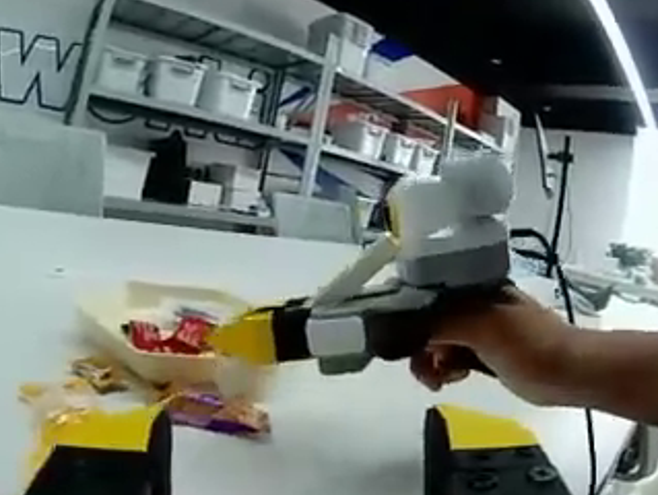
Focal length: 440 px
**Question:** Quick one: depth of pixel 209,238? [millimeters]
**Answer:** 1153 millimeters

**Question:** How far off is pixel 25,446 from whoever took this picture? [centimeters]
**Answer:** 18.5 centimeters

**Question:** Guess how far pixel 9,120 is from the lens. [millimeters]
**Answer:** 1011 millimeters

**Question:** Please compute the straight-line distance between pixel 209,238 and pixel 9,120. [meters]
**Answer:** 0.736 meters

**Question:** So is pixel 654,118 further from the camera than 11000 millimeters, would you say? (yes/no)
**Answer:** no

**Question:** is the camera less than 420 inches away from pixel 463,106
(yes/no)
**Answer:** yes

